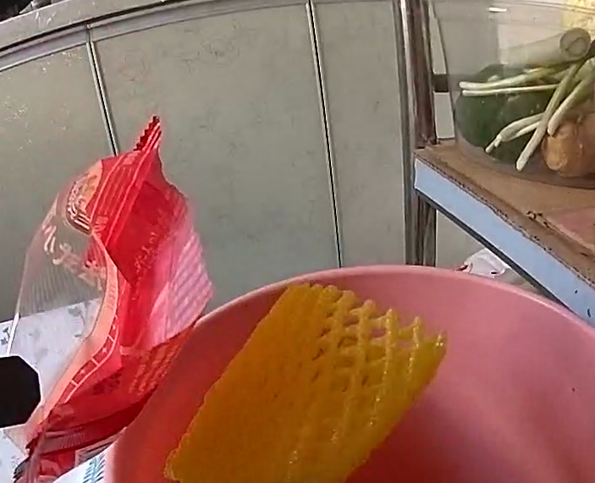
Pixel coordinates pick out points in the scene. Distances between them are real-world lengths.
- direct distance pixel (227, 30)–pixel (160, 255): 836 mm.
- pixel (485, 357) camera distance: 261 mm.
- farther item, pixel (435, 313) vs pixel (56, 429): Pixel (435, 313).
- pixel (227, 30) camera range: 891 mm.
- spatial distance pixel (485, 357) to pixel (53, 145): 874 mm.
- depth reading for pixel (53, 145): 893 mm.
